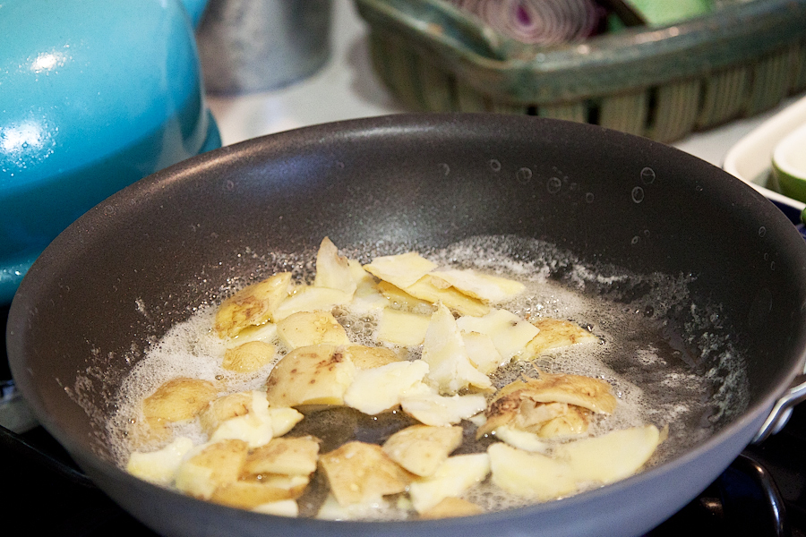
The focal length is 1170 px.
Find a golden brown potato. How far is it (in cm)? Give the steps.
Pixel: (363, 473)
Opposite edges: (321, 466), (410, 481)
Apparent span = √((410 - 321)² + (481 - 466)²) = 90 px
Physical span ≈ 3.4 cm
Distance = focal length · physical span / apparent span = 1170 · 3.4 / 90 = 44.2 cm
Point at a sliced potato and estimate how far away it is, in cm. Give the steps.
Pixel: (610, 454)
Opposite edges: (568, 464), (660, 440)
Apparent span = √((660 - 568)² + (464 - 440)²) = 95 px
Physical span ≈ 3.6 cm
Distance = focal length · physical span / apparent span = 1170 · 3.6 / 95 = 44.3 cm
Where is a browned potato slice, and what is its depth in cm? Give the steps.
Pixel: (260, 491)
Opposite edges: (210, 498), (307, 484)
Apparent span = √((307 - 210)² + (498 - 484)²) = 98 px
Physical span ≈ 3.7 cm
Distance = focal length · physical span / apparent span = 1170 · 3.7 / 98 = 44.2 cm
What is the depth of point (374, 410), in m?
0.493
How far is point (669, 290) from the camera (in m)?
0.562
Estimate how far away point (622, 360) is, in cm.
53.3
